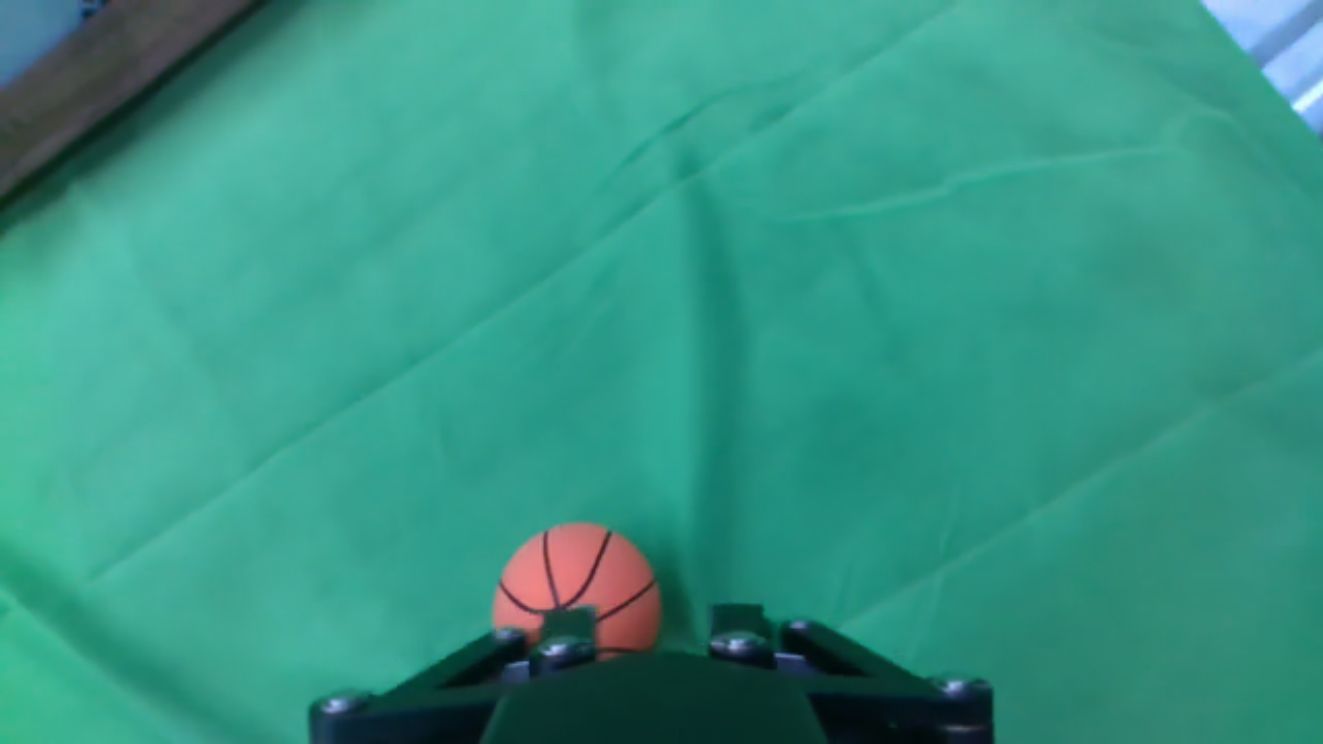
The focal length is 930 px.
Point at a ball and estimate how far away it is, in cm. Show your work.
Location: (575, 567)
Edge pixels: (506, 568), (661, 603)
Apparent span = √((661 - 506)² + (603 - 568)²) = 159 px
Physical span ≈ 5.5 cm
Depth = focal length · physical span / apparent span = 930 · 5.5 / 159 = 32.2 cm
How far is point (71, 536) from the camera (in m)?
0.381
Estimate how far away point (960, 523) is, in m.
0.352
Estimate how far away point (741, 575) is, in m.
0.358
